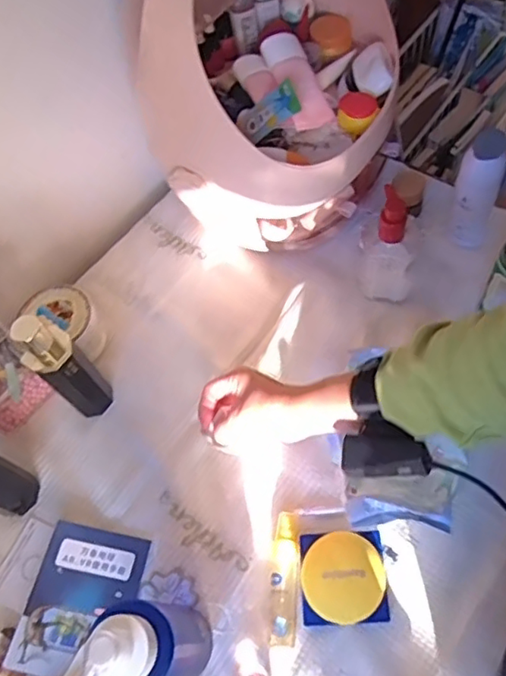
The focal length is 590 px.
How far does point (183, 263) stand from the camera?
0.775 m

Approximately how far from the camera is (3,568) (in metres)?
0.635

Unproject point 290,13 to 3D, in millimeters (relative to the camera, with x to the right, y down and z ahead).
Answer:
(46, -397, 699)

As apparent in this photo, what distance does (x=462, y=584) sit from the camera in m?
0.561

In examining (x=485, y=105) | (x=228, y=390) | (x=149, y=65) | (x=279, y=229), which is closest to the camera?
(x=149, y=65)

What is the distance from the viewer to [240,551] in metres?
0.615

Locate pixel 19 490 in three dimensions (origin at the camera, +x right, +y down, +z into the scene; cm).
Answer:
(-23.8, 15.4, 63.5)

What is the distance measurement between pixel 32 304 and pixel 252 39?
0.415 meters

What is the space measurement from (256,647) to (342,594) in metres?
0.095

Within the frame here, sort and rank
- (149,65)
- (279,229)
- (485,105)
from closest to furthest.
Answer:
1. (149,65)
2. (279,229)
3. (485,105)

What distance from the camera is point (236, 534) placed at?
0.625m

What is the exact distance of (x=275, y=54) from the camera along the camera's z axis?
65.5cm

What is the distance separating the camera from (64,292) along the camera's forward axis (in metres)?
0.702

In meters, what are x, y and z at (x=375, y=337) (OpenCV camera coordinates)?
(0.147, -0.001, 0.700)

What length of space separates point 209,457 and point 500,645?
1.093 feet

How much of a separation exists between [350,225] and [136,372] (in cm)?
32.0

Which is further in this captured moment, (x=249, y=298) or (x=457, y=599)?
(x=249, y=298)

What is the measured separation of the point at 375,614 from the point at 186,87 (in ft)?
1.688

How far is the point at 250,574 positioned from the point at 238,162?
16.07 inches

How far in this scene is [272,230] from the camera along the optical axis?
2.251ft

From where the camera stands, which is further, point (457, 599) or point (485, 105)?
point (485, 105)

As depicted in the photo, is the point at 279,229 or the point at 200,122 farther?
the point at 279,229

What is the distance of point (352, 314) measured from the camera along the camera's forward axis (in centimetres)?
71.2
